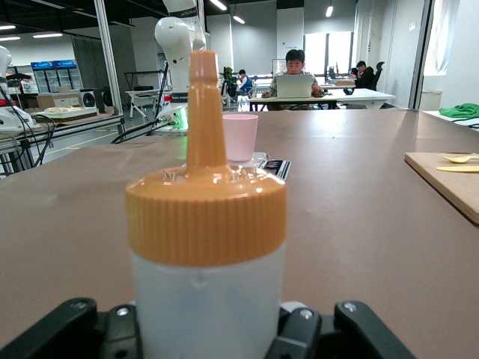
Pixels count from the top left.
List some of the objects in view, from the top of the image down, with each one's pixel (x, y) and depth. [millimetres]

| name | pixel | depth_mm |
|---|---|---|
| silver laptop | [290, 86] | 2685 |
| green cloth | [465, 111] | 1322 |
| pink cup | [239, 130] | 535 |
| yellow plastic fork | [464, 159] | 577 |
| yellow plastic knife | [465, 169] | 528 |
| wooden cutting board | [462, 189] | 447 |

